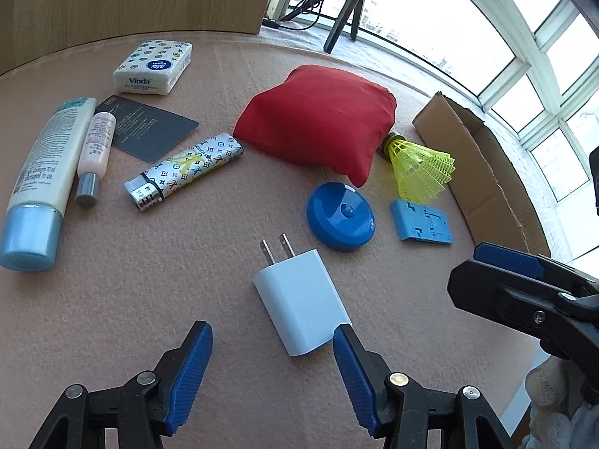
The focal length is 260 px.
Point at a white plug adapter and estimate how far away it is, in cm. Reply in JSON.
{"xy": [296, 289], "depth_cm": 13.1}
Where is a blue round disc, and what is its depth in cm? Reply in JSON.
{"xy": [340, 218], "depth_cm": 17.1}
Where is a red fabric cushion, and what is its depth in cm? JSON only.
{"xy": [326, 116], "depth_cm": 15.8}
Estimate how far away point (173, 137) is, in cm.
17.3
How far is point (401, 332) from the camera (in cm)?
16.6
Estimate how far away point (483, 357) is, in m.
0.183
